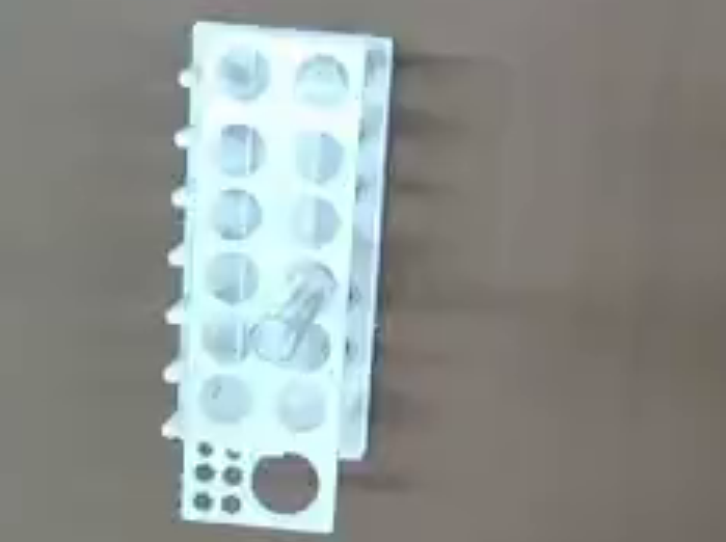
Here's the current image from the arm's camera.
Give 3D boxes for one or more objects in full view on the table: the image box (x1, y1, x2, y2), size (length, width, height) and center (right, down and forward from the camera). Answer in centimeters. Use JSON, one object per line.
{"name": "white plastic test tube rack", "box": [162, 22, 393, 533], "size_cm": [22.4, 8.4, 9.5], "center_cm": [-3.4, -0.4, 58.7]}

